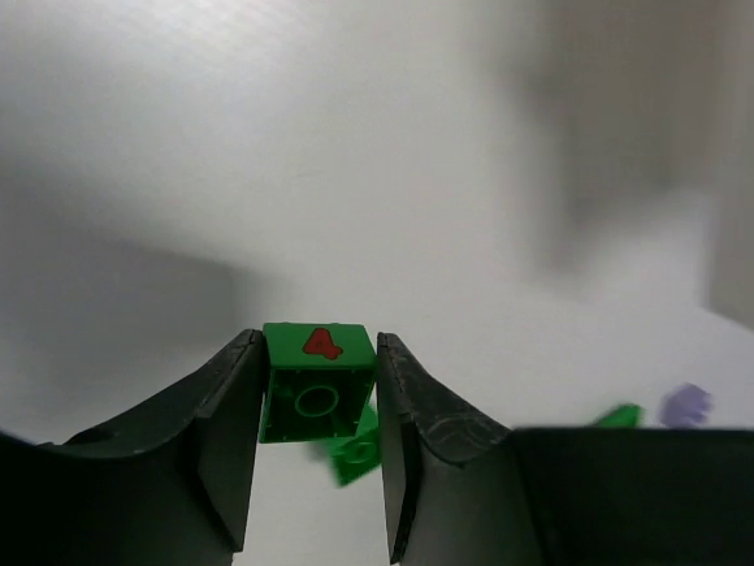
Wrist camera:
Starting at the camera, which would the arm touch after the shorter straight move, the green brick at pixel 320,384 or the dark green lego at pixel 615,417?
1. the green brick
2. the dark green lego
1. the green brick
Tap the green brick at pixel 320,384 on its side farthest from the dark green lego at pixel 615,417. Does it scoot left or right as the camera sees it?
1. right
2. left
1. right
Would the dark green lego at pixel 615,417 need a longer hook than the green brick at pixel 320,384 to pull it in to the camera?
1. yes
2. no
1. yes
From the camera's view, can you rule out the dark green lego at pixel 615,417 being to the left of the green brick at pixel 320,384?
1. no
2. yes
2. yes
